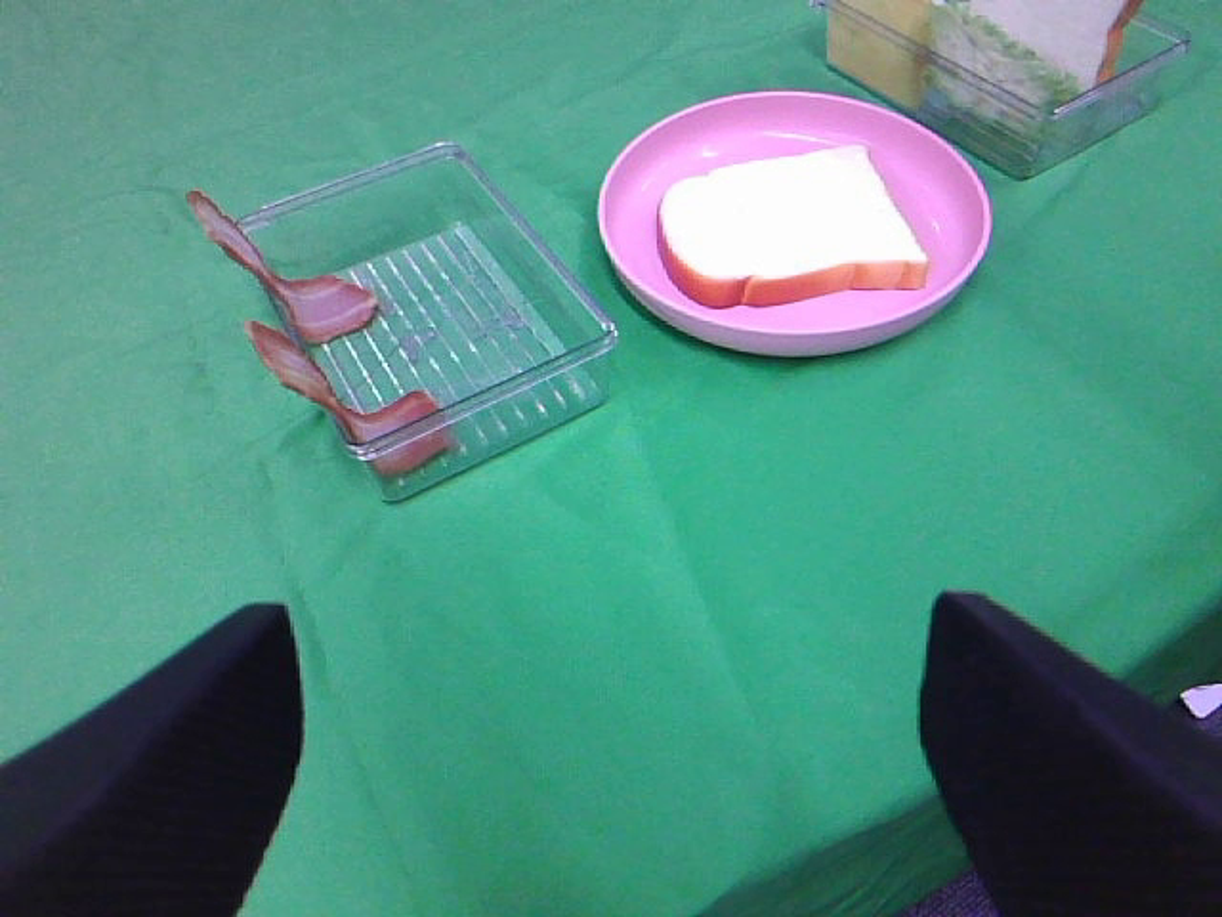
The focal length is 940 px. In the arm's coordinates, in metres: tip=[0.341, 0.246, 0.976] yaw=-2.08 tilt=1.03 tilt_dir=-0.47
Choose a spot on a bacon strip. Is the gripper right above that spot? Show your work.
Bacon strip: at (329, 306)
Where the gripper would land: below the picture
Offset right in the picture ~ -0.162 m
Offset up in the picture ~ 0.319 m
Picture right, in the arm's axes = (cos(yaw), sin(yaw)) = (cos(-2.08), sin(-2.08)) = (-0.487, -0.873)
Picture up, in the arm's axes = (-sin(yaw), cos(yaw)) = (0.873, -0.487)
Move = offset right * picture right + offset up * picture up = -0.162 * (-0.487, -0.873) + 0.319 * (0.873, -0.487) = (0.357, -0.014) m
Target = tip + move = (0.341, 0.246) + (0.357, -0.014) = (0.698, 0.232) m
Distance to move = sqrt(0.357**2 + (-0.014)**2) = 0.357 m
Lined up (within 0.02 m)? 0.357 >= 0.02, so no
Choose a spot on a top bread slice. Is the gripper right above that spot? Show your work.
Top bread slice: at (778, 230)
Where the gripper would land: below the picture
Offset right in the picture ~ 0.083 m
Offset up in the picture ~ 0.341 m
Picture right, in the arm's axes = (cos(yaw), sin(yaw)) = (cos(-2.08), sin(-2.08)) = (-0.487, -0.873)
Picture up, in the arm's axes = (-sin(yaw), cos(yaw)) = (0.873, -0.487)
Move = offset right * picture right + offset up * picture up = 0.083 * (-0.487, -0.873) + 0.341 * (0.873, -0.487) = (0.257, -0.239) m
Target = tip + move = (0.341, 0.246) + (0.257, -0.239) = (0.598, 0.007) m
Distance to move = sqrt(0.257**2 + (-0.239)**2) = 0.351 m
Lined up (within 0.02 m)? 0.351 >= 0.02, so no
